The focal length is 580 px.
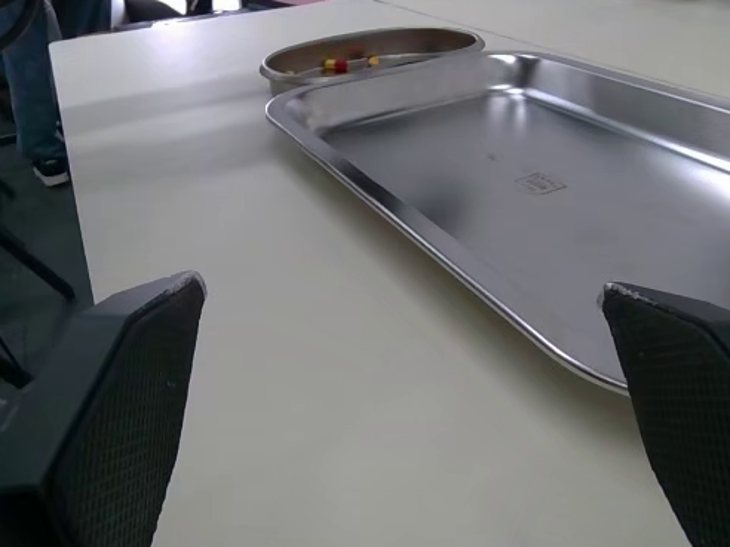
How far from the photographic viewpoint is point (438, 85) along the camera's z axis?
385mm

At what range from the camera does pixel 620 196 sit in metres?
0.27

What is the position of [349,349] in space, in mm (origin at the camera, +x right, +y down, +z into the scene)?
(-5, 25, 194)

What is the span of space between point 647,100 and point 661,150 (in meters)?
0.03

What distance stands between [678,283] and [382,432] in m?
0.13

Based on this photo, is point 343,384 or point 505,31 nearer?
point 343,384

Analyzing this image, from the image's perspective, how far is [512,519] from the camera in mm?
139

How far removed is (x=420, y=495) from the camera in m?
0.15

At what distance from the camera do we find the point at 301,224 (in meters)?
0.27

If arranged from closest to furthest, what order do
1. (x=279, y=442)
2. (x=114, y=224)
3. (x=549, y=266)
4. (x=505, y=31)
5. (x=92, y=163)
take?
1. (x=279, y=442)
2. (x=549, y=266)
3. (x=114, y=224)
4. (x=92, y=163)
5. (x=505, y=31)

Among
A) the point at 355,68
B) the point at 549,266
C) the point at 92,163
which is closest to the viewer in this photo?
the point at 549,266

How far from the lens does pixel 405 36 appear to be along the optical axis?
477 millimetres

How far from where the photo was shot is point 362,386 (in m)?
0.18

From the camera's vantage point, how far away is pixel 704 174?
280mm

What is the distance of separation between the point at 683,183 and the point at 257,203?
0.21 m

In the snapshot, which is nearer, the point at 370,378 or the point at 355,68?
the point at 370,378

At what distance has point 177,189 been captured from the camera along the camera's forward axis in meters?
0.31

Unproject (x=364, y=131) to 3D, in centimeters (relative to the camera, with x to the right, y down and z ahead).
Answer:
(-0.1, -8.8, 35.4)

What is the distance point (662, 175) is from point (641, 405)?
0.744 feet

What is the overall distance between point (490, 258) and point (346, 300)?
0.200 feet

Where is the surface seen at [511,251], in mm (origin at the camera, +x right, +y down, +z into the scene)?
(59, -9, 236)

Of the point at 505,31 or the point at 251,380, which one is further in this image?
the point at 505,31
